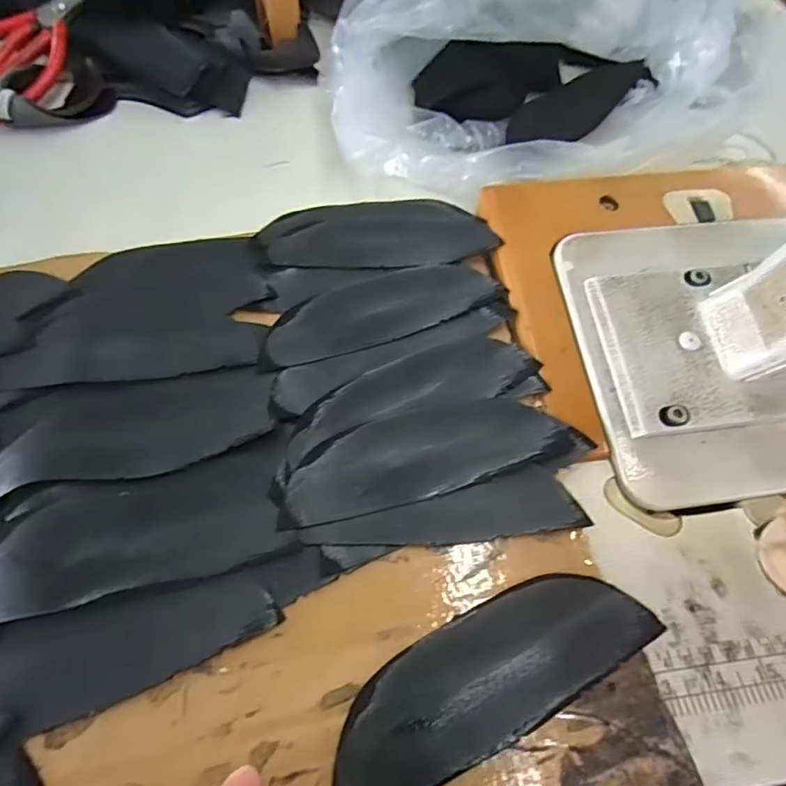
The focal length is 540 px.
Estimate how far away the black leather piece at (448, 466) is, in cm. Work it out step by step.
Endpoints: (283, 505), (573, 432)
True size: about 15.6 cm
Size in the image = sqrt((573 - 283)^2 + (505 - 432)^2) = 299 px
Depth = focal length * true size / size in the image = 540 * 15.6 / 299 = 28.2 cm
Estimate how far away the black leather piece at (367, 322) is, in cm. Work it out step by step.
Endpoints: (261, 352), (499, 284)
True size: about 15.1 cm
Size in the image = sqrt((499 - 261)^2 + (352 - 284)^2) = 248 px
Depth = focal length * true size / size in the image = 540 * 15.1 / 248 = 32.9 cm
